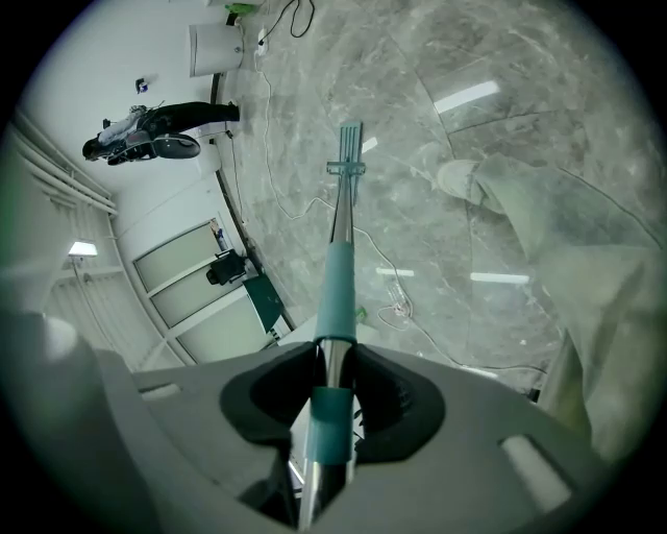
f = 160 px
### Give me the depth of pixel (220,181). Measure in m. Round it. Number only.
2.8

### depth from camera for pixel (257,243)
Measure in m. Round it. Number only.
2.5

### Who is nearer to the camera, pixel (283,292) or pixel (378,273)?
pixel (378,273)

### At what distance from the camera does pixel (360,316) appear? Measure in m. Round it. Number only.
1.0

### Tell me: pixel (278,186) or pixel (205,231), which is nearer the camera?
pixel (278,186)

